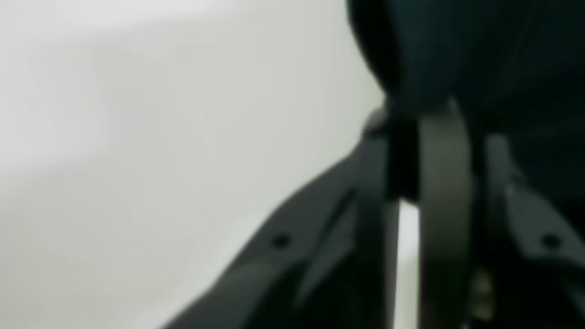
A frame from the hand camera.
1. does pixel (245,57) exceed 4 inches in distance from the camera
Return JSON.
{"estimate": true}
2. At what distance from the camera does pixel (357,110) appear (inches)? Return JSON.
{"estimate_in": 6.0}
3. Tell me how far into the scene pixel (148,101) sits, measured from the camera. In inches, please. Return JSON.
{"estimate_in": 6.7}
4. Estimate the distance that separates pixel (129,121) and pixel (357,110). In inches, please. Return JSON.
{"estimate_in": 2.4}
